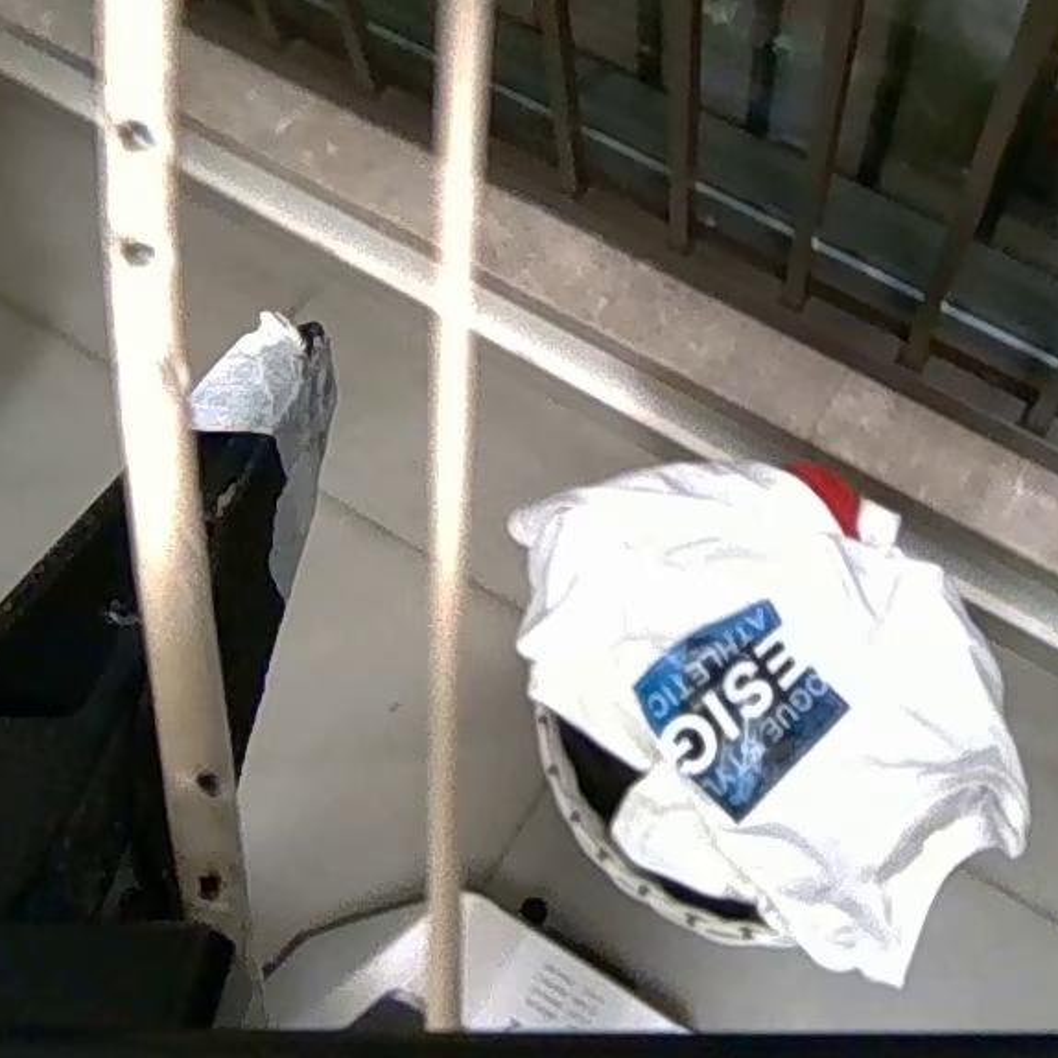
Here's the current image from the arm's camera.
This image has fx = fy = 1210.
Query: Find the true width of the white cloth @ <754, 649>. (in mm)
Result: 313
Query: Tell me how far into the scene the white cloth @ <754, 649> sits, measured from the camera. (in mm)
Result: 974
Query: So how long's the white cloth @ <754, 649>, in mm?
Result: 451
